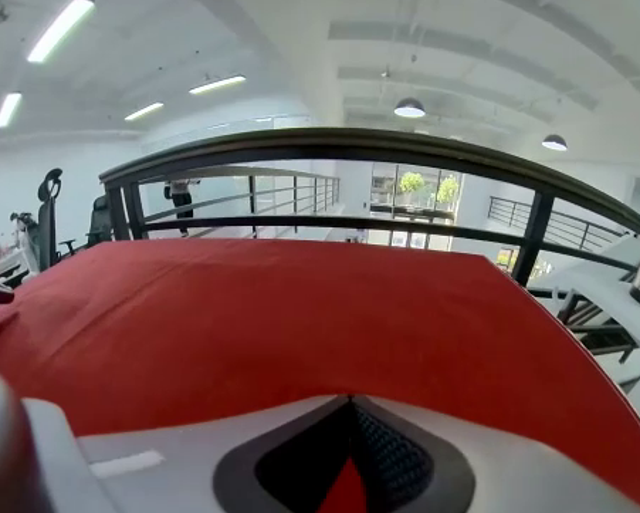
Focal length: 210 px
distance from camera to the spot at column 206, row 164? Give it in millimeters. Roughly is fine. Write numbers in words.
six hundred one millimetres

Give the 3D distance separating the spot at column 515, row 348 and the spot at column 206, row 164. Give it in millimeters. Roughly is fine. Write numbers in words.
seven hundred eighty-nine millimetres

Which of the spot at column 293, row 144 and the spot at column 405, row 344 is at the front, depth-wise?
the spot at column 405, row 344

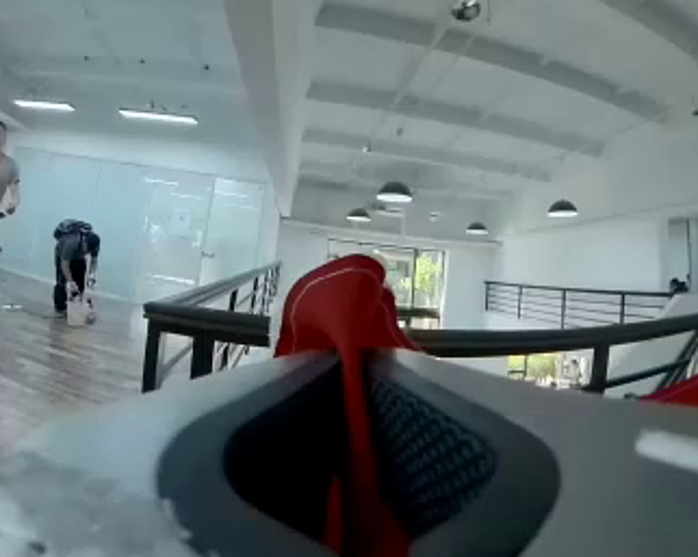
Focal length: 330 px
distance from camera to the spot at column 350, row 37? Give it in millimeters. Roughly is fine. Write numbers in words.
three thousand fifty-two millimetres

Give the 3D distance separating the spot at column 402, row 16 and the spot at column 72, row 306. Give it in millimeters. Roughly is fine. Write numbers in words.
five thousand twenty-two millimetres

Which of the spot at column 265, row 87 and the spot at column 380, row 72 is at the front, depth-wise?
the spot at column 265, row 87

